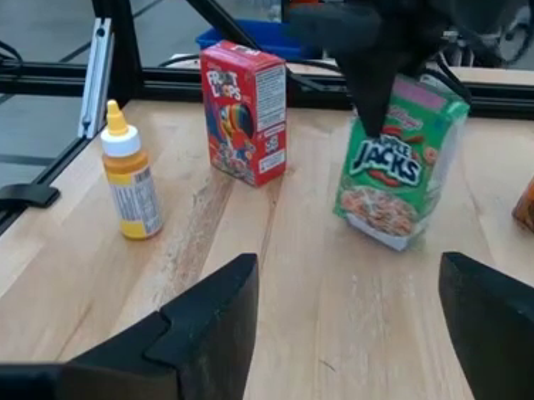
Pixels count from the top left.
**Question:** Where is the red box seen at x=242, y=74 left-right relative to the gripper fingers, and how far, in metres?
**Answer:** About 0.065 m to the left.

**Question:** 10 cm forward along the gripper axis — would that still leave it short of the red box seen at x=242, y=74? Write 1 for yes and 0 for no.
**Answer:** 1

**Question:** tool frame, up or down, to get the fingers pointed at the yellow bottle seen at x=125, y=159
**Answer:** The gripper should go down.

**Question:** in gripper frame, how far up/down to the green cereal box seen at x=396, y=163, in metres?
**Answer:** You'd move 0.047 m down.

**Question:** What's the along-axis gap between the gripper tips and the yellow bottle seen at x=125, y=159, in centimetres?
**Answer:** 24.0 cm in the pointing direction.

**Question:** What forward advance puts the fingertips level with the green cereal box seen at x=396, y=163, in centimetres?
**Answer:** Approx. 24.3 cm.

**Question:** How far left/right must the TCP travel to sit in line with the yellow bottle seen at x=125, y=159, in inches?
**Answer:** Probably 5.8 in to the left.

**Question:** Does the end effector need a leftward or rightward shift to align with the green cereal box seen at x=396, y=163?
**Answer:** From what I can see, right.

